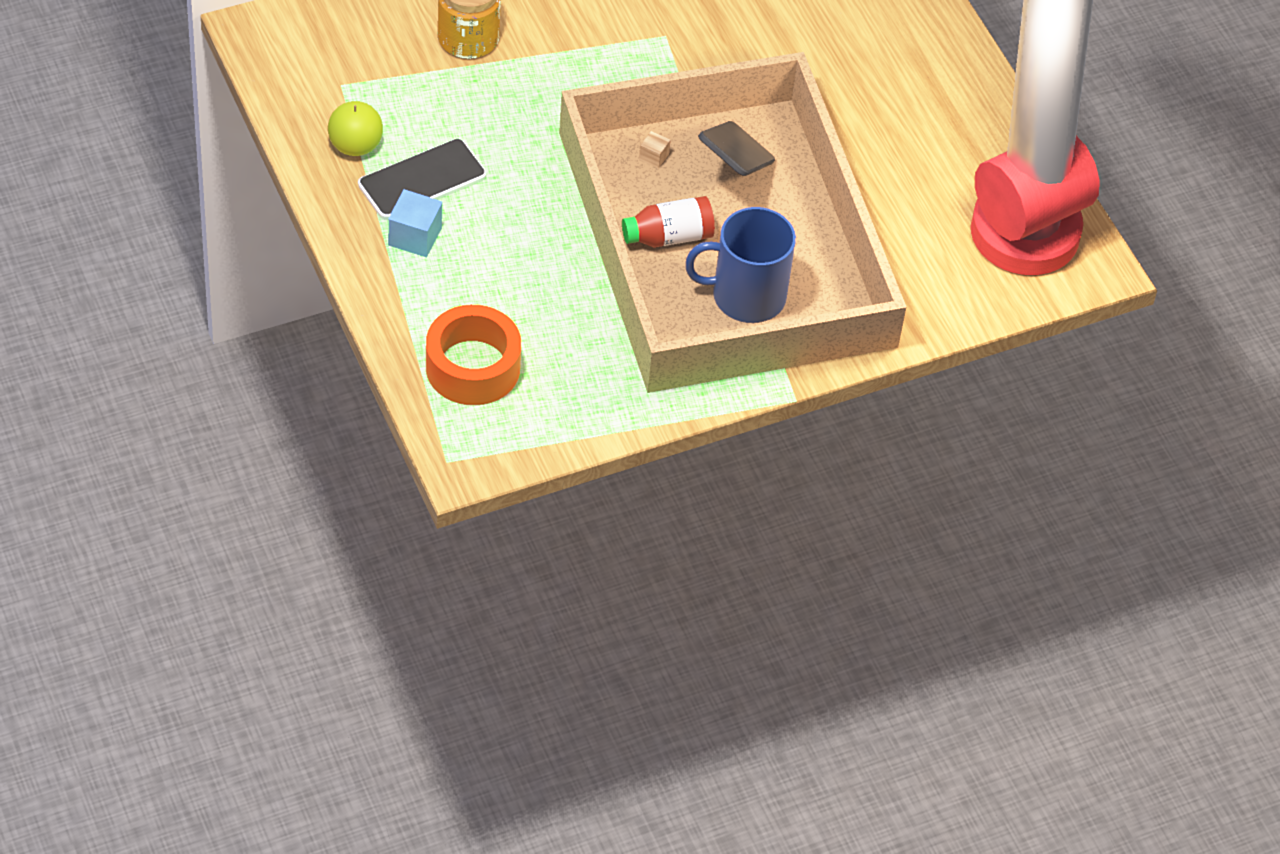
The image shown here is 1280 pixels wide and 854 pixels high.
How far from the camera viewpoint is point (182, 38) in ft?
16.320

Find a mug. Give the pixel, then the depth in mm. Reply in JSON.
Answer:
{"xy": [750, 264], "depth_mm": 3800}

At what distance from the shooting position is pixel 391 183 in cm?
396.8

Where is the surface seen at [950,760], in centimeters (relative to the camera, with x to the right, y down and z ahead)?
(39.7, 42.7, 431.8)

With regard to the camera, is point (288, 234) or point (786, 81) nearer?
point (786, 81)

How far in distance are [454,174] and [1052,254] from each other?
70.8cm

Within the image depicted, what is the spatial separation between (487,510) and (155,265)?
1150 mm

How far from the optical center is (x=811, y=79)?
4.018m

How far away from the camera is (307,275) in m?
4.608

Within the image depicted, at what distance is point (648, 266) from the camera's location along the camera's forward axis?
12.876 feet

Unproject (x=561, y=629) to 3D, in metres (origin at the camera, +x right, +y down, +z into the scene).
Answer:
(-0.102, 0.264, 4.400)

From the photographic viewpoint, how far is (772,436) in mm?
4607

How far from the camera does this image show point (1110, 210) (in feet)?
16.037

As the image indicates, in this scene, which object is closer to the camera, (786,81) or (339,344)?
(786,81)

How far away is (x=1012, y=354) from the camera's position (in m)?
4.719

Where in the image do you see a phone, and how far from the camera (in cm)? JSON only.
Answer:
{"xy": [736, 148], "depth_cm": 394.4}

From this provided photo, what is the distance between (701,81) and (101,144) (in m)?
1.181

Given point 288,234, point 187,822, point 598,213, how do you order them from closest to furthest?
point 598,213
point 187,822
point 288,234

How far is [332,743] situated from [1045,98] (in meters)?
1.247
